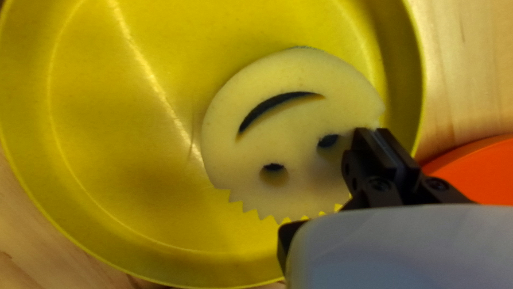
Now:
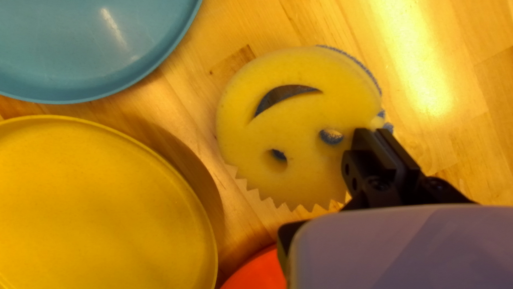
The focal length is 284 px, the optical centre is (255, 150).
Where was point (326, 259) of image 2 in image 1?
on the gripper
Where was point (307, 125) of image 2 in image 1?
moved
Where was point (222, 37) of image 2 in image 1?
out of view
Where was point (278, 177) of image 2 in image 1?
moved
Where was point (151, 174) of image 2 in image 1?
[337, 30]
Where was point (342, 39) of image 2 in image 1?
out of view
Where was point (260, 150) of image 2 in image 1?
moved
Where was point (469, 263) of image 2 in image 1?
on the gripper
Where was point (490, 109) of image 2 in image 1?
out of view
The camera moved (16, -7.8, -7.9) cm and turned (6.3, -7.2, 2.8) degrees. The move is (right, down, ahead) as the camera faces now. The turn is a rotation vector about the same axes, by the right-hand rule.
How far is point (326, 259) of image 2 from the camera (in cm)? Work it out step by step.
In image 1: it moves with the camera, so can't triangulate
Depth ≈ 6.7 cm
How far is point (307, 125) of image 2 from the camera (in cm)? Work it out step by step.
In image 1: it moved, so can't triangulate
Depth ≈ 15.6 cm
